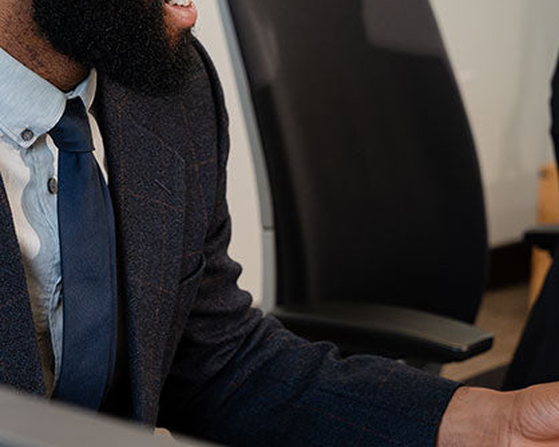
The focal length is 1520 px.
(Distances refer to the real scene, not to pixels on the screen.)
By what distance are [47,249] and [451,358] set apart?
54cm

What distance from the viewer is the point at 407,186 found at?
1848mm

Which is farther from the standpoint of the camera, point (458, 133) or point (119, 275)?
point (458, 133)

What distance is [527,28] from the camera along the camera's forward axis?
146 inches

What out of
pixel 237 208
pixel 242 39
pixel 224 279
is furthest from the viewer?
pixel 237 208

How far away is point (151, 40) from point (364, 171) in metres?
0.62

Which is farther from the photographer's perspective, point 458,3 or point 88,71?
point 458,3

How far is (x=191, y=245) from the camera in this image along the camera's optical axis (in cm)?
134

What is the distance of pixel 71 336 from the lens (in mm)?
1203

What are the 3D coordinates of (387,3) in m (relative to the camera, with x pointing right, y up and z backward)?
(0.13, 0.27, -1.87)

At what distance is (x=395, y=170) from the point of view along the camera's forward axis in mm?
1836

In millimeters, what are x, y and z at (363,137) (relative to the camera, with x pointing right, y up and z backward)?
(100, 103, -1811)

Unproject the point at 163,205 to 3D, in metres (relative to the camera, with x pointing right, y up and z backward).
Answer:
(-0.10, 0.02, -1.29)

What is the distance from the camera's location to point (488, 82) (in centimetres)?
365

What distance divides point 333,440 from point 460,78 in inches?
92.6

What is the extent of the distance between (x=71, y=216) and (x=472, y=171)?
2.69 feet

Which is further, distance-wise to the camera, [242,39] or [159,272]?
[242,39]

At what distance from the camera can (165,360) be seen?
1.29 metres

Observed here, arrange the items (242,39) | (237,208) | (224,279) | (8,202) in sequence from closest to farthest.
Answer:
(8,202), (224,279), (242,39), (237,208)

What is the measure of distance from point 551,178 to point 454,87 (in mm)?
1685

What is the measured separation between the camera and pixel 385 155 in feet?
6.00

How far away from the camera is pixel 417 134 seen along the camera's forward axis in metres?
1.87

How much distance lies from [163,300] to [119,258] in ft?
0.17
